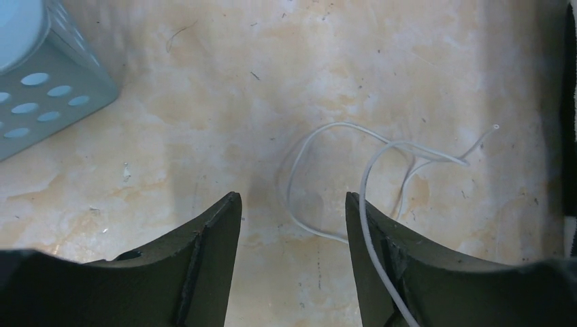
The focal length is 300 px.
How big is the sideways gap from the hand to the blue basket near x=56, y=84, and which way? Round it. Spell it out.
Ten centimetres left.
